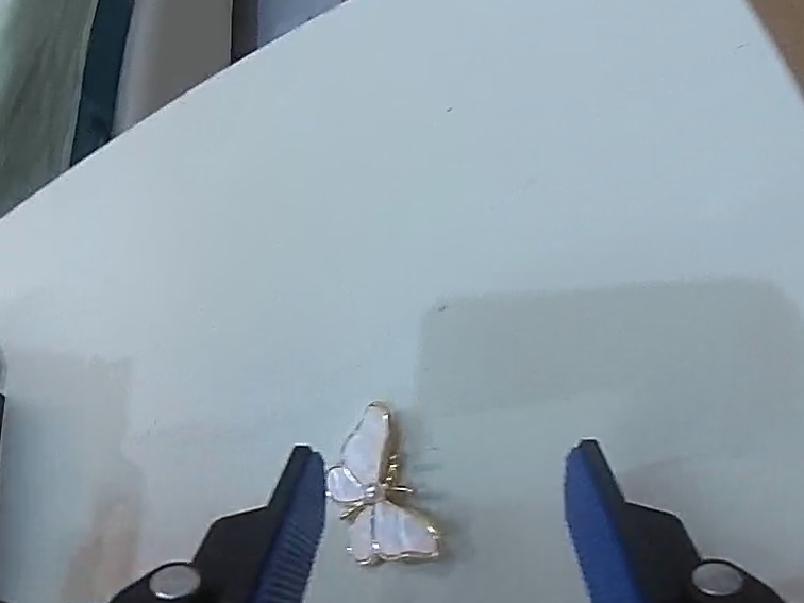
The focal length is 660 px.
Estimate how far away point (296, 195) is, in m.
0.20
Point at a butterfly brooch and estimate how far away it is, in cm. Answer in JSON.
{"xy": [382, 488], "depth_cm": 15.6}
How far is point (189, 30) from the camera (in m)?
0.72
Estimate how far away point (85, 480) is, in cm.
21.0
